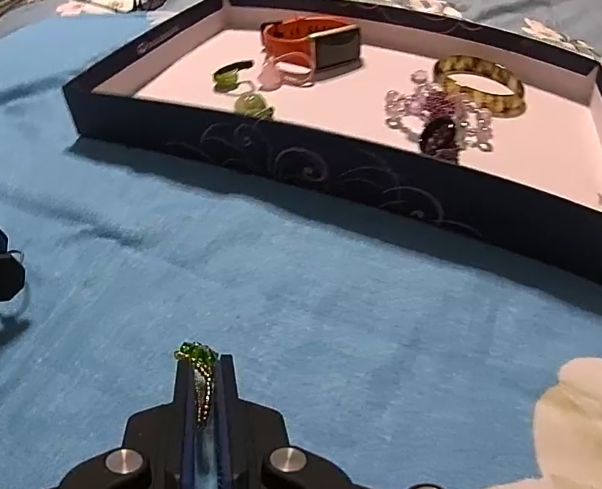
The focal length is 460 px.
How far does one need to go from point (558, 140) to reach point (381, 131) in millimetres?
112

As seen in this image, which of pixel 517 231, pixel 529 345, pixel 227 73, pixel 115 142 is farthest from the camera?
pixel 227 73

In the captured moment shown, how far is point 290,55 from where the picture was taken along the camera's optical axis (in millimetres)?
264

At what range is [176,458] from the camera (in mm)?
78

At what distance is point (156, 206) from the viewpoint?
0.623 ft

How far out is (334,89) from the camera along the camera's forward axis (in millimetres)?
260

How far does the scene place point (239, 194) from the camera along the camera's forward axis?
0.196 metres

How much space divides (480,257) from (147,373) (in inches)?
5.12

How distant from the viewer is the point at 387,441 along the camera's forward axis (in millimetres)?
122

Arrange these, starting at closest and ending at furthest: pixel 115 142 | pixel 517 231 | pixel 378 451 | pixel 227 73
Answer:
pixel 378 451, pixel 517 231, pixel 115 142, pixel 227 73

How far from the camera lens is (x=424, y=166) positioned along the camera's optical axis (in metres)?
0.165

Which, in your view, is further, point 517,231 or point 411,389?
point 517,231

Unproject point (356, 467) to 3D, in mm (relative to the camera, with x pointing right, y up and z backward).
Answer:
(18, -62, -116)

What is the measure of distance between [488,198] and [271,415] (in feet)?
0.376

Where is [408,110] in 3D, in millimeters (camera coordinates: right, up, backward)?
(60, 72, -236)

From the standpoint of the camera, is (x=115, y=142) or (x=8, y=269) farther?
(x=115, y=142)

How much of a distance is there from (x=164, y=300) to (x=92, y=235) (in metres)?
0.051

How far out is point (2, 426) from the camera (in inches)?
4.57

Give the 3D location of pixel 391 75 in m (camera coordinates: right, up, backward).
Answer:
(0.061, 0.107, -0.275)

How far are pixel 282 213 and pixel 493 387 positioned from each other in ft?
0.349

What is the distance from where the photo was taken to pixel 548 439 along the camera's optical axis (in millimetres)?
119

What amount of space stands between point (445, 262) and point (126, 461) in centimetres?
13.4
